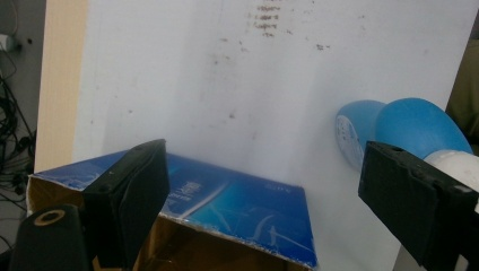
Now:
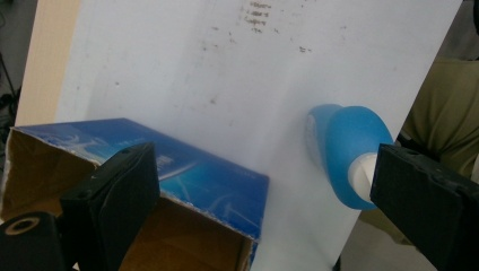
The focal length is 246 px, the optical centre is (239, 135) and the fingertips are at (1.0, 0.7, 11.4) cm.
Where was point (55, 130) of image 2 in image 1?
[75, 170]
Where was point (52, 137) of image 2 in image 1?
[72, 179]
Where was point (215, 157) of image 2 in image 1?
[243, 174]
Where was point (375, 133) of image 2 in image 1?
[440, 127]
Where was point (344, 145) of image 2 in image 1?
[403, 144]
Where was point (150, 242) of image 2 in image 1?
out of view
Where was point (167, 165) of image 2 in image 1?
[197, 192]
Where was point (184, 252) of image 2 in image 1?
out of view
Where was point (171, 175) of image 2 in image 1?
[203, 203]
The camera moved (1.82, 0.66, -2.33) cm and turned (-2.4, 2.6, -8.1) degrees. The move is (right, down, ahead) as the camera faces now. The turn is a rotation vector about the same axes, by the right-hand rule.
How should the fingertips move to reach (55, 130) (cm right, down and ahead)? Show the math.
Same point in image 1: (75, 170)
Lens distortion: small
Without the rotation = (75, 170) rotated by (2.4, -2.6, 8.1) degrees = (56, 136)
Disparity in y = 136 - 130 = 6 px, too small to triangulate
Depth ≈ 24.6 cm
Right of the camera ≈ -18.6 cm
Down from the camera ≈ -0.5 cm
Offset = (right, down, depth) - fingertips = (-18.6, -0.5, 24.6) - (1.0, 0.7, 11.4) = (-19.6, -1.2, 13.2) cm
Would the fingertips close on that exact spot? no
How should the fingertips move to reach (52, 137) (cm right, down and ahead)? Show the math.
Same point in image 1: (72, 179)
Lens distortion: small
Without the rotation = (72, 179) rotated by (2.4, -2.6, 8.1) degrees = (52, 144)
Disparity in y = 144 - 137 = 7 px, too small to triangulate
Depth ≈ 22.9 cm
Right of the camera ≈ -17.6 cm
Down from the camera ≈ 0.1 cm
Offset = (right, down, depth) - fingertips = (-17.6, 0.1, 22.9) - (1.0, 0.7, 11.4) = (-18.6, -0.6, 11.5) cm
Would the fingertips close on that exact spot? no
